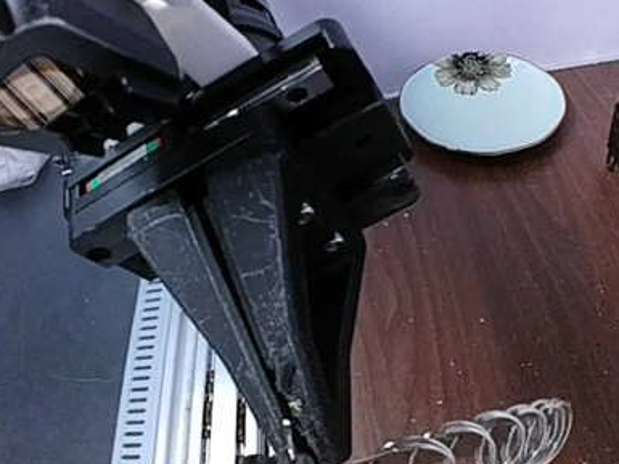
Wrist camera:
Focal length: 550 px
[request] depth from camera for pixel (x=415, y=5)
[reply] I'd say 65.4 cm.
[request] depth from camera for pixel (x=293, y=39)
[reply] I'd say 14.1 cm.
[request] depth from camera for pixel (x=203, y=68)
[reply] I'd say 14.3 cm.
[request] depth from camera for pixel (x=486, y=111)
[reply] I'd say 60.9 cm.
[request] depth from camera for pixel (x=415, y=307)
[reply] I'd say 47.1 cm.
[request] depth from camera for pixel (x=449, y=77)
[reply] I'd say 65.3 cm.
